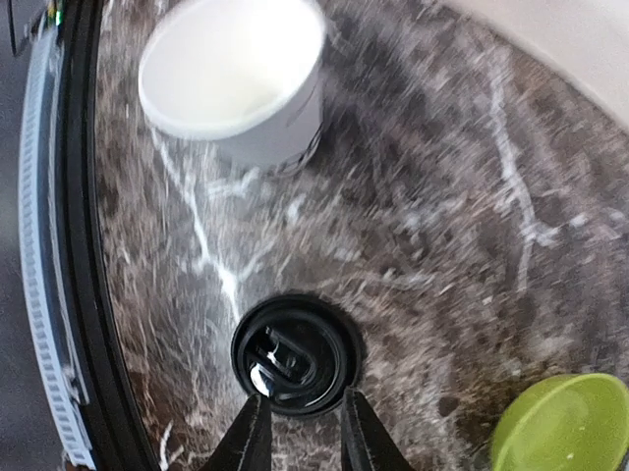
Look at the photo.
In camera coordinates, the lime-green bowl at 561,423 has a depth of 17.2 cm.
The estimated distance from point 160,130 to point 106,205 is 8.0 cm.
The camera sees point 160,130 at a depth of 25.4 cm.
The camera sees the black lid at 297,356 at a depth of 21.0 cm.
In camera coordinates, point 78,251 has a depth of 25.7 cm.
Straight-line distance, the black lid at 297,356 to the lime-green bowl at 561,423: 20.8 cm.
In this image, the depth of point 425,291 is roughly 21.2 cm.
